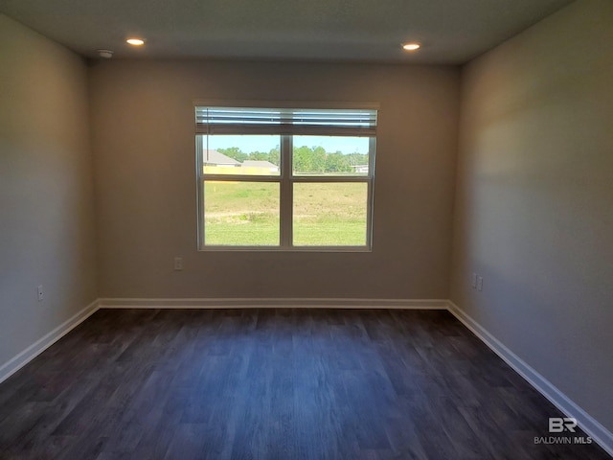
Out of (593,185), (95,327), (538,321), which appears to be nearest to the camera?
(593,185)

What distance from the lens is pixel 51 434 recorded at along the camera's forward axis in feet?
6.70

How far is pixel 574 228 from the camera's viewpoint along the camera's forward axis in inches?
89.4

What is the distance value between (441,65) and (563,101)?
161 centimetres

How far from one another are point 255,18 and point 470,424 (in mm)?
2844

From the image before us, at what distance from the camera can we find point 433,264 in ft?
13.2

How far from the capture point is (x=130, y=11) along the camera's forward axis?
2.52 meters

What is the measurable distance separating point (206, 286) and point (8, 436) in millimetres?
2093

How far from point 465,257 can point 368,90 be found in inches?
73.1

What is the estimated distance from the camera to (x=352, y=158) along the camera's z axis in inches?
156

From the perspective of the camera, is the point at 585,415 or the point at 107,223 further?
the point at 107,223

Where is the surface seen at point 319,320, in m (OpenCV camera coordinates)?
(0.12, 0.86, 3.70)

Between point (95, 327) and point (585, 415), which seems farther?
point (95, 327)

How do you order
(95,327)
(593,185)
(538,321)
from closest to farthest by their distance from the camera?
1. (593,185)
2. (538,321)
3. (95,327)

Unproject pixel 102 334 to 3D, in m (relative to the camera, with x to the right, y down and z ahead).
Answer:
(-1.74, 0.89, 3.31)

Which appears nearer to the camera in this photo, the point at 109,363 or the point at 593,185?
the point at 593,185

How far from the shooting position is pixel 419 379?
2.67 metres

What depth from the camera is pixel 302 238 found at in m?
4.05

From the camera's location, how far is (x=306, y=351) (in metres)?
3.06

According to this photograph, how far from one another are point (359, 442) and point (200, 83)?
327 centimetres

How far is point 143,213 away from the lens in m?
3.85

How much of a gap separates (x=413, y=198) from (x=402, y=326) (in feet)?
4.15

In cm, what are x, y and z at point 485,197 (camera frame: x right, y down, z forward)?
(154, -28, 336)
